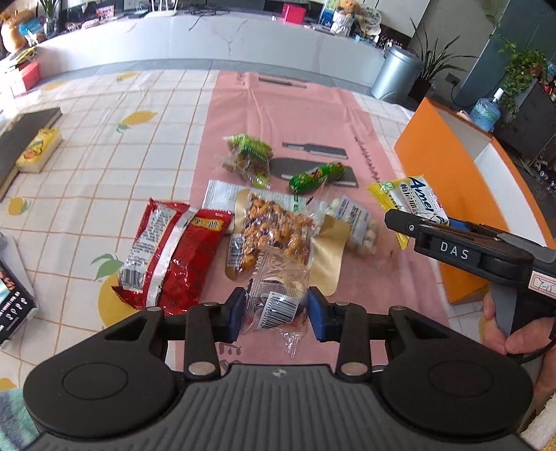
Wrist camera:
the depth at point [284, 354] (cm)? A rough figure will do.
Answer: 21 cm.
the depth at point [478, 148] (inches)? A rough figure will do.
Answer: 16 in.
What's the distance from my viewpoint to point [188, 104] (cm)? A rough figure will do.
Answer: 37 cm.
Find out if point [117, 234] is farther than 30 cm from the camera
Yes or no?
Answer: No.
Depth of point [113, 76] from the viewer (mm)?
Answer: 392 mm.
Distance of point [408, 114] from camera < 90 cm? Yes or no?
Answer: Yes.
